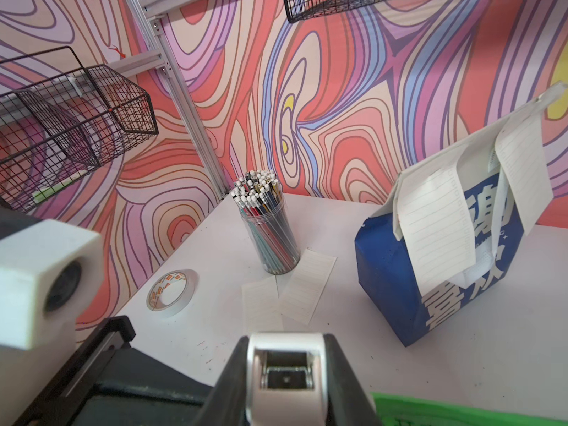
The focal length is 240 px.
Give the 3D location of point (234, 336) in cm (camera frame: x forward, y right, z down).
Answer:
(41.8, -8.6, 20.0)

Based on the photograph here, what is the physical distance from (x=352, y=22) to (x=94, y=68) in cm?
48.7

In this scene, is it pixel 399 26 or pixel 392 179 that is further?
pixel 392 179

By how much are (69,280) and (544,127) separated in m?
0.58

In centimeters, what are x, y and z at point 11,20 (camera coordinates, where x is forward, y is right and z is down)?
(39.5, -43.9, -29.1)

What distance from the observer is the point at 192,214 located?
73.5 centimetres

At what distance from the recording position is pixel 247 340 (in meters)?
0.09

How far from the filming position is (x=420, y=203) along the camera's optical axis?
8.78 inches

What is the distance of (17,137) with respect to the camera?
0.40m

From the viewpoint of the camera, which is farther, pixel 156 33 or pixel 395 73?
pixel 156 33

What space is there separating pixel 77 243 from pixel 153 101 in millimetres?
622

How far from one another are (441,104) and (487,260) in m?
0.27

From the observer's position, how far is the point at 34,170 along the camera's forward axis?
0.42 meters

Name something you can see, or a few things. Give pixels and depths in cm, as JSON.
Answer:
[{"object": "table", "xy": [513, 332], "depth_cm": 31.9}, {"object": "pencil cup", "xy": [273, 236], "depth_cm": 42.7}, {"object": "white plastic stapler", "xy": [282, 342], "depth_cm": 8.7}]

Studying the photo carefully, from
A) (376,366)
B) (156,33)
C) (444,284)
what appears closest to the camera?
(444,284)

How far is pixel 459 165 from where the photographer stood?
229 mm

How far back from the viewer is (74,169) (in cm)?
46.2

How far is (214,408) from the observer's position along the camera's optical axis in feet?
0.20
